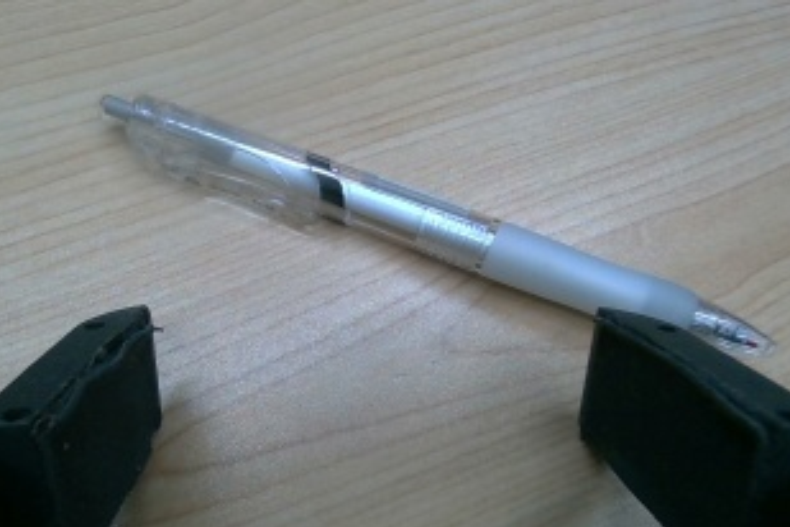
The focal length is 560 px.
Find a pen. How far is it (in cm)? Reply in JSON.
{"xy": [285, 180], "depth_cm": 12.6}
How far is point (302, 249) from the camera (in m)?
0.12
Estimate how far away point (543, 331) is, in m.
0.11
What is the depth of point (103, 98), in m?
0.14
